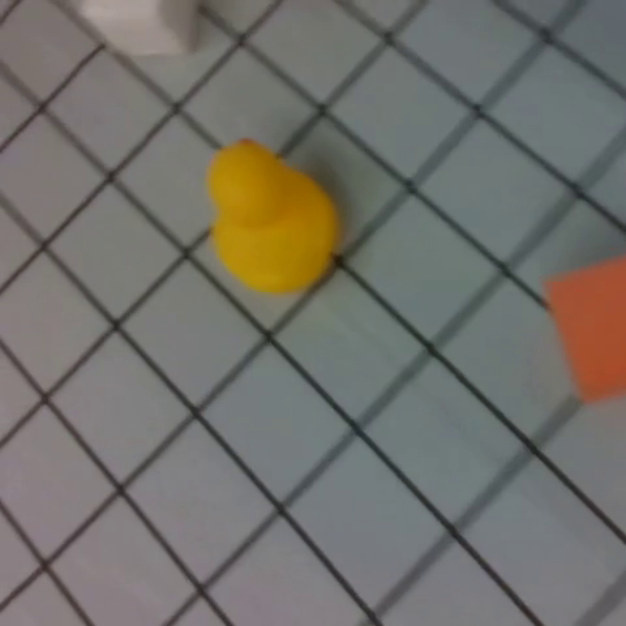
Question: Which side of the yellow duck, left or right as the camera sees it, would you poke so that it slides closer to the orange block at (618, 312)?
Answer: left

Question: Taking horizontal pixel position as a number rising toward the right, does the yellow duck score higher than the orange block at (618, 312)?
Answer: no

